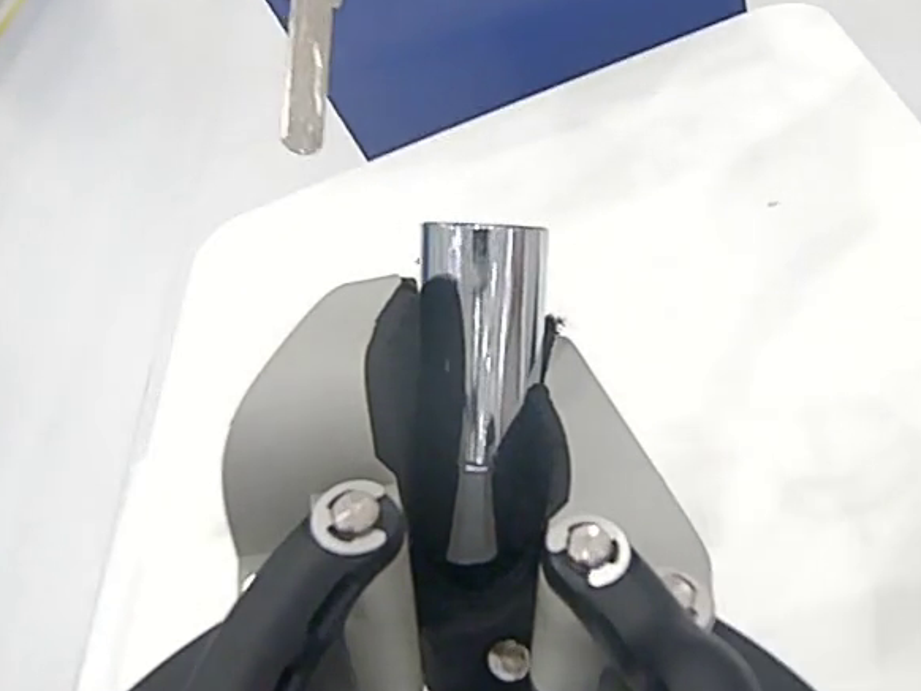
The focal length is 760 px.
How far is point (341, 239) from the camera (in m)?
0.659
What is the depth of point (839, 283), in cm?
43.8
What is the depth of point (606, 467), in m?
0.101
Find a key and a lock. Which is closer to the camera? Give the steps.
Key: at (303, 56), depth ≈ 13.3 cm
Lock: at (488, 298), depth ≈ 10.9 cm
Depths: 10.9 < 13.3
Closer: lock
